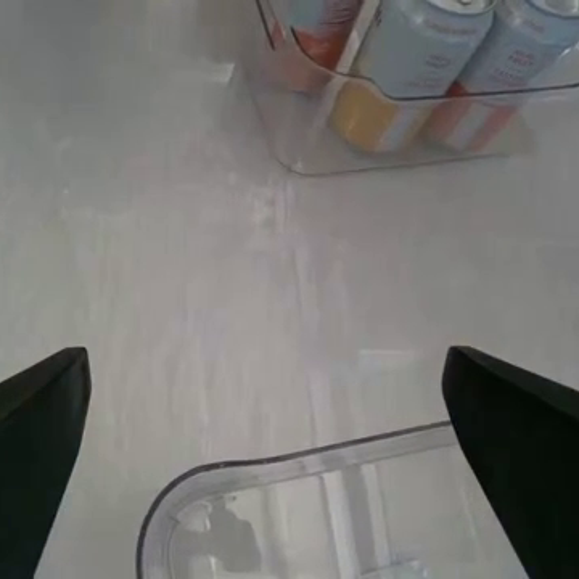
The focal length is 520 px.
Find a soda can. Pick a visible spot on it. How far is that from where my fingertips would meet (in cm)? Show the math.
Where the fingertips would meet: pixel (275, 377), depth ≈ 10.9 cm
Soda can: pixel (425, 34), depth ≈ 30.1 cm
Forward = object depth - fingertip depth = 30.1 - 10.9 = 19.2 cm
Right of the fingertips ≈ 10.7 cm
Down from the fingertips ≈ -16.8 cm
Total distance = √(forward² + right² + down²) = √(19.2² + 10.7² + (-16.8)²) = 27.7 cm
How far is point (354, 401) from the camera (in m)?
0.326
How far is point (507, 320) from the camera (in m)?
0.361
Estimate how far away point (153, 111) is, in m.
0.395
